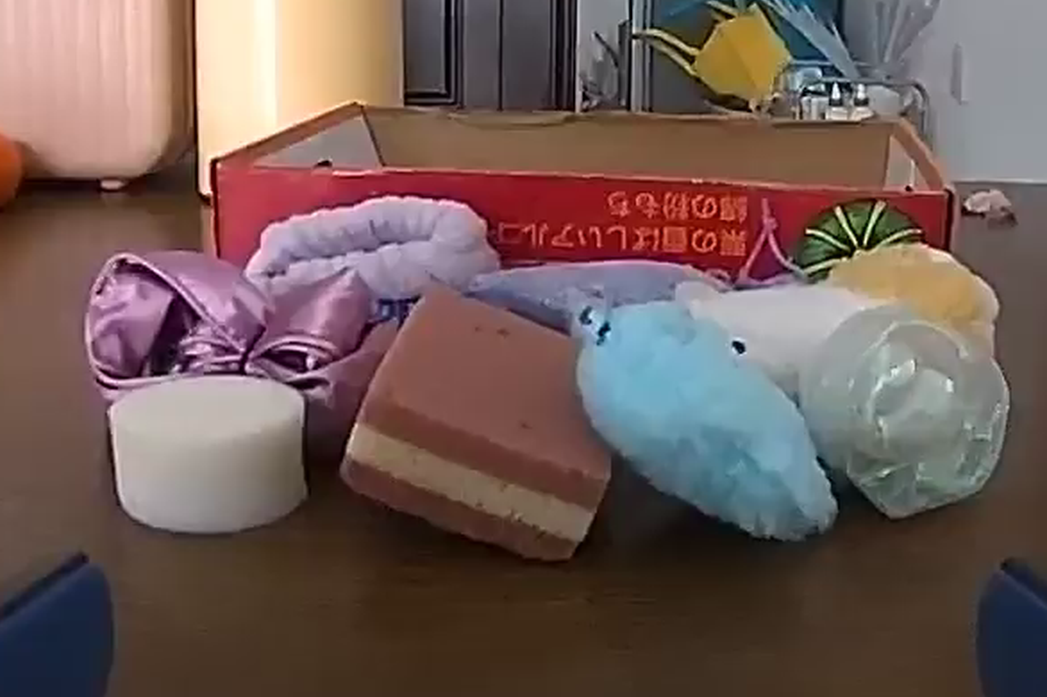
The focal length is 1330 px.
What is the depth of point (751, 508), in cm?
35.3
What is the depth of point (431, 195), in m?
0.59
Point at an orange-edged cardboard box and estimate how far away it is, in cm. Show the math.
Location: (710, 192)
Opposite edges: (215, 180), (952, 203)
Apparent span = √((952 − 215)² + (203 − 180)²) = 737 px
Real span ≈ 32.8 cm
Depth = focal length × real span / apparent span = 1330 × 32.8 / 737 = 59.2 cm
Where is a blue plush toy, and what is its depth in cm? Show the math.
Location: (710, 433)
Opposite edges: (586, 312), (814, 534)
Apparent span = √((814 − 586)² + (534 − 312)²) = 318 px
Real span ≈ 9.1 cm
Depth = focal length × real span / apparent span = 1330 × 9.1 / 318 = 38.1 cm
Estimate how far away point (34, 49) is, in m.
0.88
